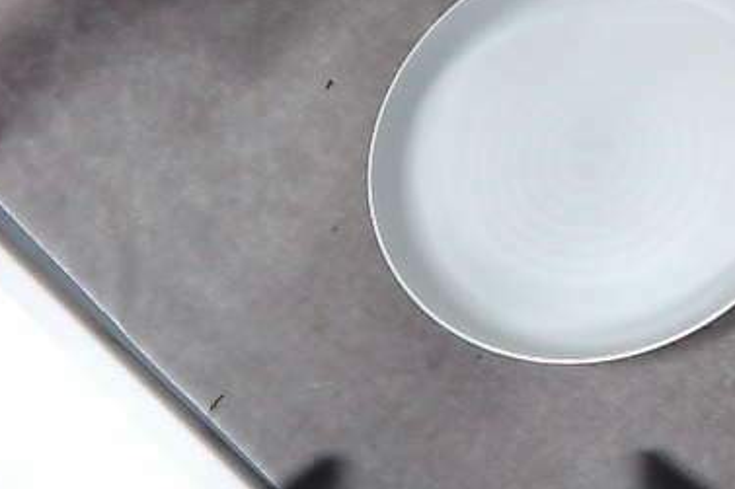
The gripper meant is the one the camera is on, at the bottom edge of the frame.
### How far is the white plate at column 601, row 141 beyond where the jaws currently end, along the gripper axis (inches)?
Roughly 9.9 in.

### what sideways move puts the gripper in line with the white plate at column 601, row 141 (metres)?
About 0.047 m right.

